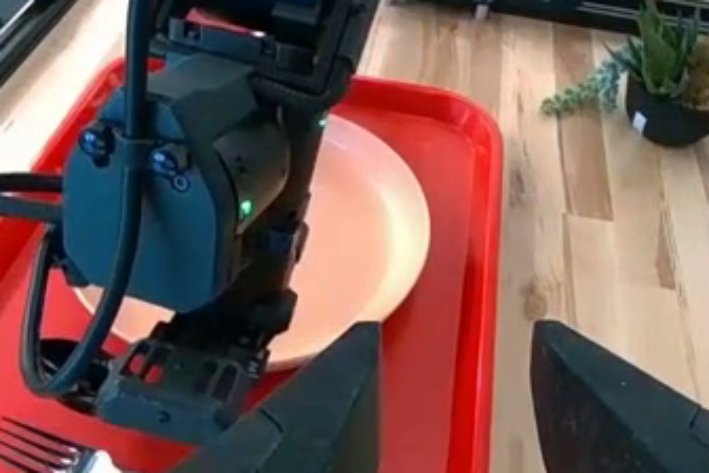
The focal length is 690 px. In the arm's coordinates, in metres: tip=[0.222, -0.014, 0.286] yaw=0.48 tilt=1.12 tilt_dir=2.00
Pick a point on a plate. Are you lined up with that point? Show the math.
Plate: at (368, 218)
Where the gripper would land, going straight down: below the picture
Gap right in the picture ≈ -0.009 m
Gap up in the picture ≈ 0.315 m
Picture right, in the arm's axes = (cos(yaw), sin(yaw)) = (cos(0.48), sin(0.48)) = (0.887, 0.462)
Picture up, in the arm's axes = (-sin(yaw), cos(yaw)) = (-0.462, 0.887)
Move = gap right × picture right + gap up × picture up = -0.009 × (0.887, 0.462) + 0.315 × (-0.462, 0.887) = (-0.154, 0.275) m
Target = tip + move = (0.222, -0.014) + (-0.154, 0.275) = (0.068, 0.261) m
Length of the move = √((-0.154)² + 0.275²) = 0.315 m
Lined up (within 0.02 m)? 0.315 ≥ 0.02, so no
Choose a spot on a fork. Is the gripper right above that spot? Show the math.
Fork: at (64, 463)
Where the gripper would land, going straight down: below the picture
Gap right in the picture ≈ -0.173 m
Gap up in the picture ≈ 0.112 m
Picture right, in the arm's axes = (cos(yaw), sin(yaw)) = (cos(0.48), sin(0.48)) = (0.887, 0.462)
Picture up, in the arm's axes = (-sin(yaw), cos(yaw)) = (-0.462, 0.887)
Move = gap right × picture right + gap up × picture up = -0.173 × (0.887, 0.462) + 0.112 × (-0.462, 0.887) = (-0.205, 0.019) m
Target = tip + move = (0.222, -0.014) + (-0.205, 0.019) = (0.017, 0.005) m
Length of the move = √((-0.205)² + 0.019²) = 0.206 m
Lined up (within 0.02 m)? 0.206 ≥ 0.02, so no
